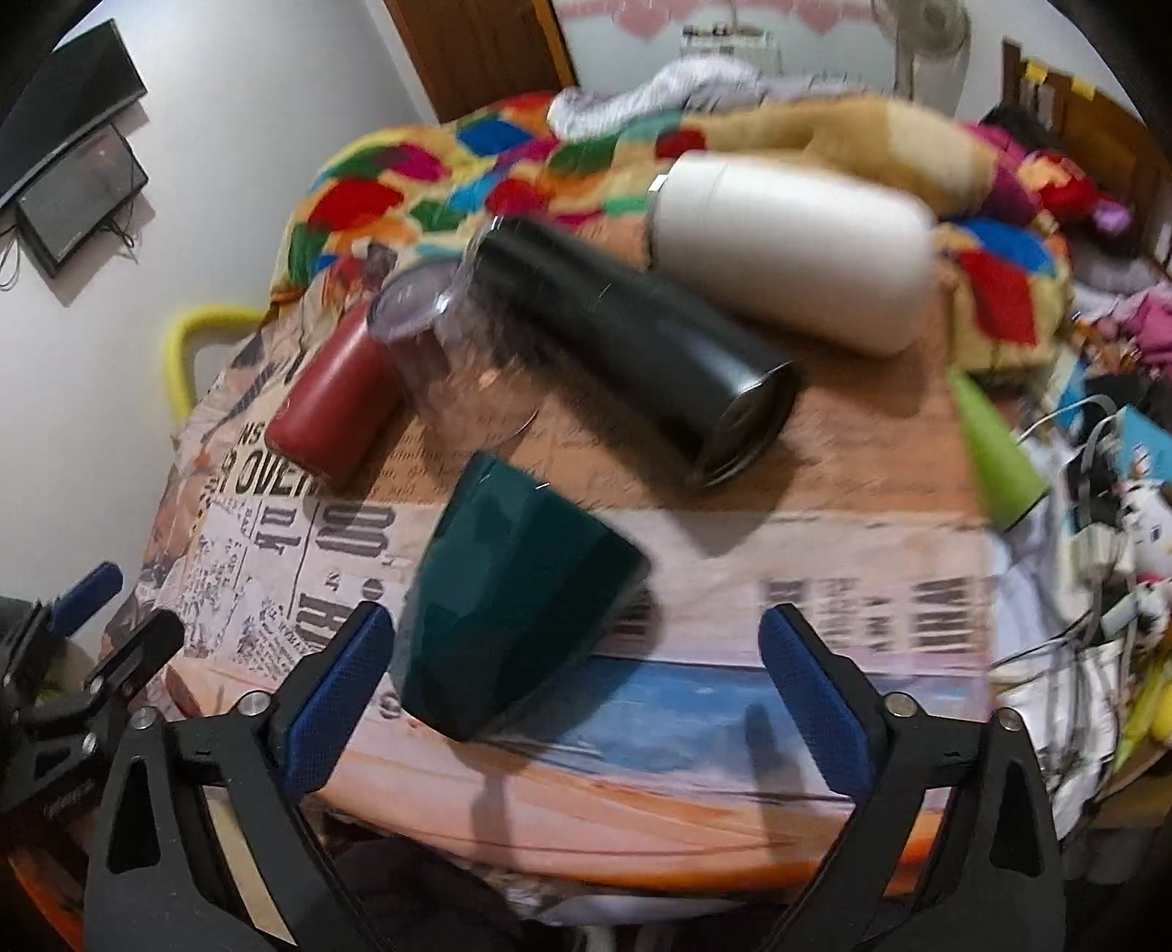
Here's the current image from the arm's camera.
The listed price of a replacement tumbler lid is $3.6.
Input: Confirm or deny: the cup near [513, 594] is wider than 92 millimeters.
Output: no
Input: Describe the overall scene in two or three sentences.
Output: Several cups and tumblers, in red, clear, black, white and dark green, lie on a table with a newspaper-print cover. A bed with a colourful blanket is behind the table, and clutter and cables are piled on the right. Black gripper jaws with blue pads reach in from the bottom of the view.
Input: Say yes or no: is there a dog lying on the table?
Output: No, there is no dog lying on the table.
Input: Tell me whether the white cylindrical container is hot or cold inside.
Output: I can't tell the temperature inside the white container from a photo.
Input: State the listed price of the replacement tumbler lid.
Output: The replacement tumbler lid is listed at $3.6.
